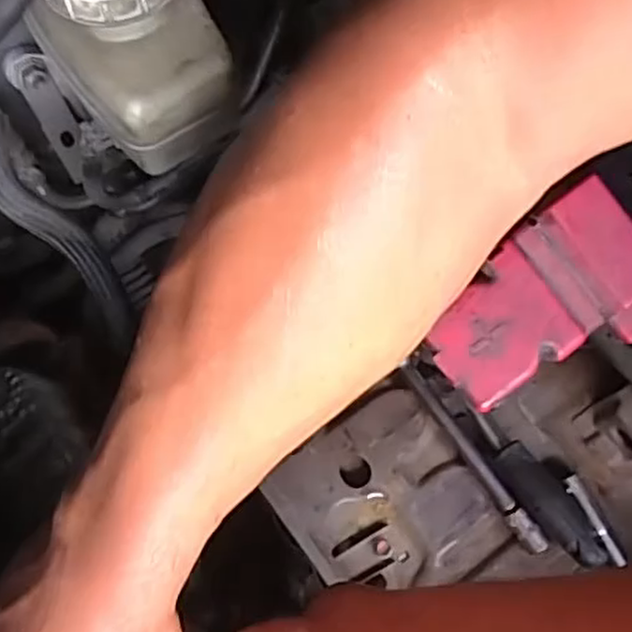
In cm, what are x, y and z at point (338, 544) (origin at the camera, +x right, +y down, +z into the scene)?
(1.5, 15.0, 46.7)

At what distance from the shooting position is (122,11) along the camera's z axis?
0.887ft

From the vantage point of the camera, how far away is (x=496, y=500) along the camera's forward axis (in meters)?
0.469

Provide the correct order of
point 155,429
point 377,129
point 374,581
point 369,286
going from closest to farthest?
point 377,129
point 369,286
point 155,429
point 374,581

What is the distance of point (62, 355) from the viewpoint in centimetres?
58.1

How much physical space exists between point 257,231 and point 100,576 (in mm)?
146

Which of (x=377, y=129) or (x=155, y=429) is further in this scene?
(x=155, y=429)

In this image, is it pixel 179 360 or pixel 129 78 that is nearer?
pixel 179 360

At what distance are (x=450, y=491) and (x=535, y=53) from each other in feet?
1.115

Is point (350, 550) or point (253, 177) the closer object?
point (253, 177)

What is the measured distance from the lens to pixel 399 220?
0.719 feet

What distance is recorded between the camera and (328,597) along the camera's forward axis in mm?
333

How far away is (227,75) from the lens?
0.302 m

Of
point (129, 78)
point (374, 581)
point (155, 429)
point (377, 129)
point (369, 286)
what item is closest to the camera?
point (377, 129)

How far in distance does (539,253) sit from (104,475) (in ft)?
0.641

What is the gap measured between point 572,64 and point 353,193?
6.9 cm

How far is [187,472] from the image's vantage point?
25.6 centimetres

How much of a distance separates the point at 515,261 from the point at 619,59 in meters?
0.110

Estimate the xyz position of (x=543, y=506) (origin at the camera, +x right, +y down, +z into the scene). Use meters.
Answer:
(0.143, 0.119, 0.446)

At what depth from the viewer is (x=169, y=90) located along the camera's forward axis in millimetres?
291

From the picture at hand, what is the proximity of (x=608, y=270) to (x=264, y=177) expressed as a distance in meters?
0.153

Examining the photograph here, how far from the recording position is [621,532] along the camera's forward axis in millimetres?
467

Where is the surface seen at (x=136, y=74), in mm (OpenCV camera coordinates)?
(-74, -99, 292)
